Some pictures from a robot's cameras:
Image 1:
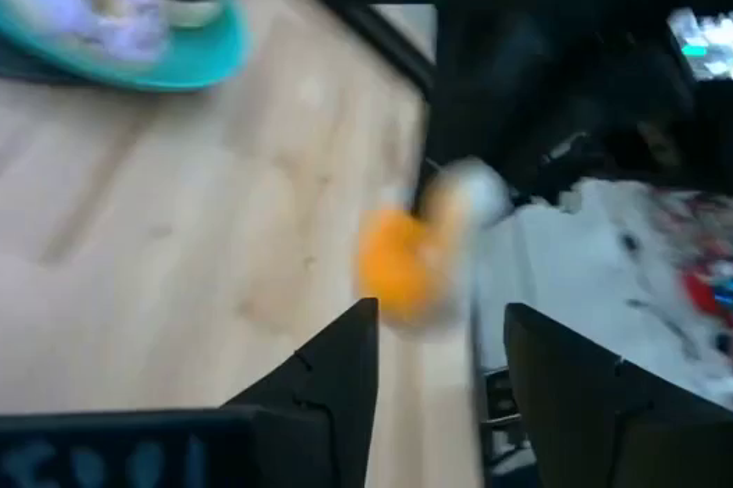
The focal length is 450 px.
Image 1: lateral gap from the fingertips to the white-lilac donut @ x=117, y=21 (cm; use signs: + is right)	-18
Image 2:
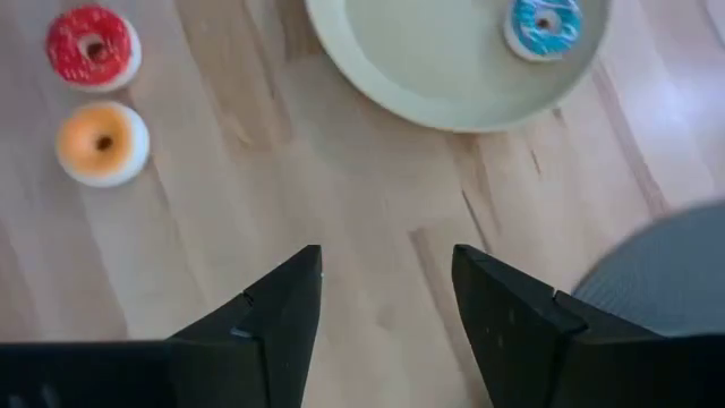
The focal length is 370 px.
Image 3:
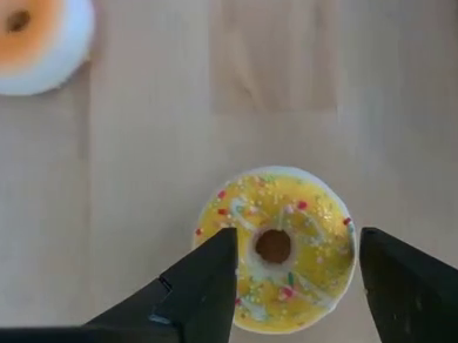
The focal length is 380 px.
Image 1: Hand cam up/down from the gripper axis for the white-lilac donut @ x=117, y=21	up
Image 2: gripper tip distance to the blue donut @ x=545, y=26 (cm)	22
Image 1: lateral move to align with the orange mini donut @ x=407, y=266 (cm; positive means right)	-1
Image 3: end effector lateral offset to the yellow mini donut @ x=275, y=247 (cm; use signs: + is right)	-1
